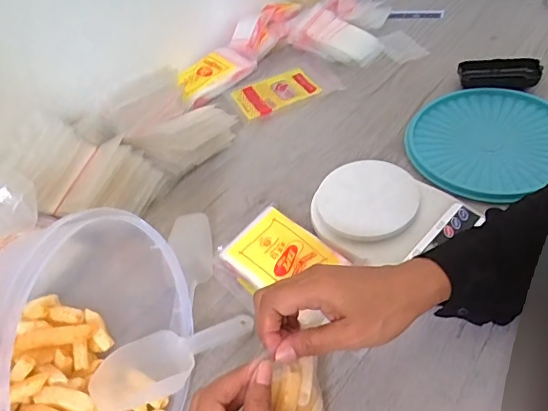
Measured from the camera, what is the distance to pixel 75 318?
1.523ft

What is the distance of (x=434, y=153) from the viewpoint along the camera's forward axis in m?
0.59

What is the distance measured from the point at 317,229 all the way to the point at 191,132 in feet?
0.74

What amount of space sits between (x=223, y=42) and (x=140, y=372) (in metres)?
0.58

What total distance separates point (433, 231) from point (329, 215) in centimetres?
11.1

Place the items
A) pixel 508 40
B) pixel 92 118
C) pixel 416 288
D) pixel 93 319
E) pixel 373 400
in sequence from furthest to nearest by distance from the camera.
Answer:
pixel 508 40 > pixel 92 118 > pixel 93 319 > pixel 373 400 > pixel 416 288

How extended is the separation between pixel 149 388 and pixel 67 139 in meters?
0.33

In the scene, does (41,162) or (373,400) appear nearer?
(373,400)

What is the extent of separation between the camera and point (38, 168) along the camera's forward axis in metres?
0.61

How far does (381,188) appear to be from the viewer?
53.2 cm

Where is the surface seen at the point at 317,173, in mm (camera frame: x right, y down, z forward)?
(57, -42, 609)

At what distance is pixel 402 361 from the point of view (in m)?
0.43

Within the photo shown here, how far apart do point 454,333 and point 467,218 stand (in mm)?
132

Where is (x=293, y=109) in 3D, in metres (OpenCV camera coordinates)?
(0.029, -0.142, 0.701)

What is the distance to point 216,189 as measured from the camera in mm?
619

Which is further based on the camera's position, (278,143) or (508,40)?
(508,40)

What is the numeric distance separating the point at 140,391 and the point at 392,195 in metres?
0.32

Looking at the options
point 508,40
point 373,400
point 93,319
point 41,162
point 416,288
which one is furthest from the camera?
point 508,40

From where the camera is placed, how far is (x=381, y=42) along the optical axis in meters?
0.76

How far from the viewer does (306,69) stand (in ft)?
2.55

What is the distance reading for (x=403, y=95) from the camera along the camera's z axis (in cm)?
70.7

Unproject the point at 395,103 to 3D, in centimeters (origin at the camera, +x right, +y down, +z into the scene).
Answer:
(18.2, -15.4, 70.1)

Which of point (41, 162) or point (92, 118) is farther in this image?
point (92, 118)
